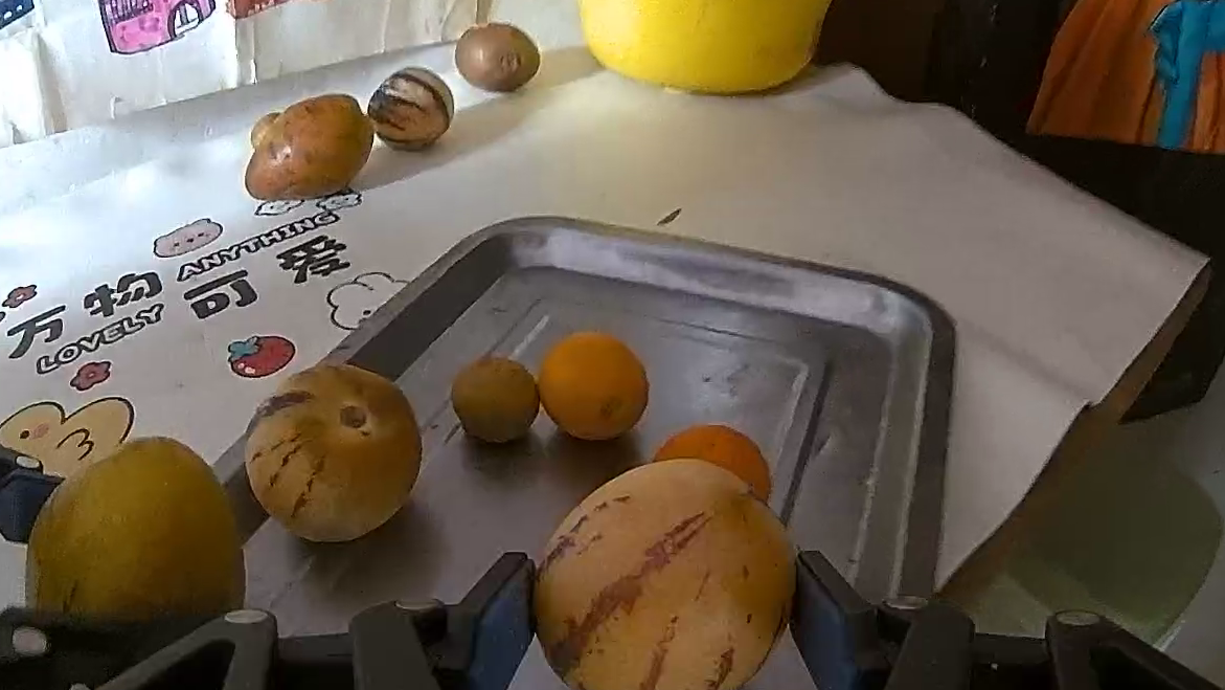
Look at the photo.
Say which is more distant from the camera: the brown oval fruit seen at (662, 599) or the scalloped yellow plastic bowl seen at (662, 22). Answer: the scalloped yellow plastic bowl
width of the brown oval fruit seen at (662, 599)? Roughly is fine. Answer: roughly 5 centimeters
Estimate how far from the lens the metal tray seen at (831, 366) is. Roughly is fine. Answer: Depth: 28 centimeters.
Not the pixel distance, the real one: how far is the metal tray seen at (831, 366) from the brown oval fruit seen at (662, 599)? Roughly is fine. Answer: Somewhere around 18 centimeters.
